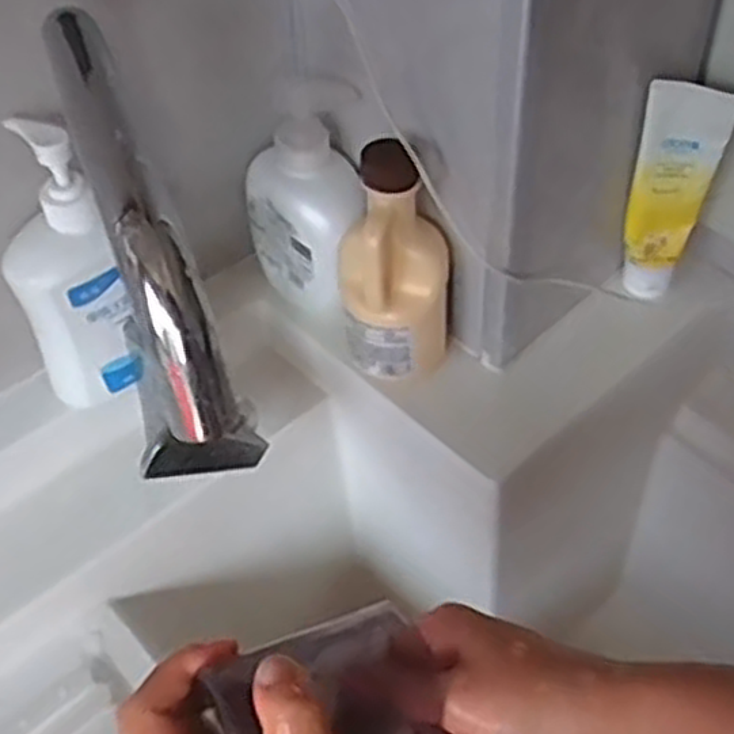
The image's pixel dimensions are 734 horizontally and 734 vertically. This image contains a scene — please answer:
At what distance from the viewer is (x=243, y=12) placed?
57.2 cm

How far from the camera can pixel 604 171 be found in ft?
2.21

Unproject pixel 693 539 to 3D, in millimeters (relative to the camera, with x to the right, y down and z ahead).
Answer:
(279, 148, 766)

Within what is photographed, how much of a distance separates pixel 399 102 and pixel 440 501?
0.27m

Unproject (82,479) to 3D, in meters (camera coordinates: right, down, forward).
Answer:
(-0.182, 0.072, 0.647)

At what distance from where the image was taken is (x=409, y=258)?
23.05 inches

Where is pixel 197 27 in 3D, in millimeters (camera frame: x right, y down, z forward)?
(-100, -205, 574)

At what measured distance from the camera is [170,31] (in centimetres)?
57.5

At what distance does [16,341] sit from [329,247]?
0.672ft

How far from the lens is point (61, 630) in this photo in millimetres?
629

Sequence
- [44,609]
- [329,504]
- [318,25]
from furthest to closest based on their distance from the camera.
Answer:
[329,504] → [44,609] → [318,25]

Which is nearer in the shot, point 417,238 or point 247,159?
point 417,238

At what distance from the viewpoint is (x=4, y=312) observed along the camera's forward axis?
630mm

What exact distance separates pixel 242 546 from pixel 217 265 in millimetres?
213

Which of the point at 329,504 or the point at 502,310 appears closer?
the point at 502,310

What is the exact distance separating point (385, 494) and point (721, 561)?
0.30 meters

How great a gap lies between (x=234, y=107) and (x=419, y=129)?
12.3 cm

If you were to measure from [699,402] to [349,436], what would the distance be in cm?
29.1

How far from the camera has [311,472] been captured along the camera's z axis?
704 millimetres

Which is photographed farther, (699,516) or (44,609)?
(699,516)

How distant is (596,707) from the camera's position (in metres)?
0.37

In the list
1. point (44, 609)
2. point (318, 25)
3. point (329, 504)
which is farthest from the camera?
point (329, 504)

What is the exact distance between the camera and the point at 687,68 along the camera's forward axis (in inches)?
25.01
